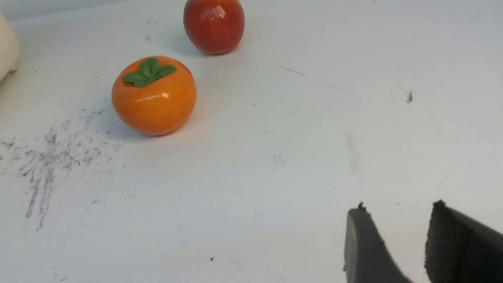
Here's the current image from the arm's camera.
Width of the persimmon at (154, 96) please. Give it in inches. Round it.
3 in.
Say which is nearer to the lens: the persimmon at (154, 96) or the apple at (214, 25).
The persimmon.
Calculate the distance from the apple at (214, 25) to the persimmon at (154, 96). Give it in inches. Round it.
6 in.
